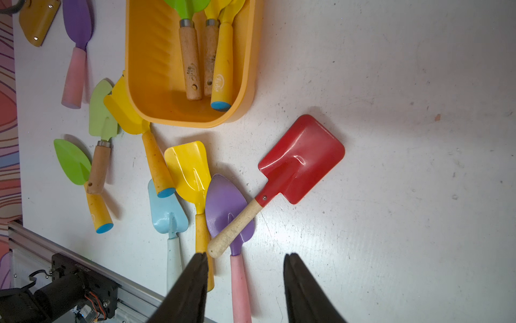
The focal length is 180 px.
Is the x-value of the purple shovel at [226, 203] larger than that of the handle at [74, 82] in the image?
yes
From the camera's viewpoint, would 'go left of the handle' be a good hint for finding the purple shovel at [226, 203]?
no
When rendering a z-buffer whose values increase with distance from the camera, which has the smaller value, the handle or the red shovel at [307, 151]?
the red shovel
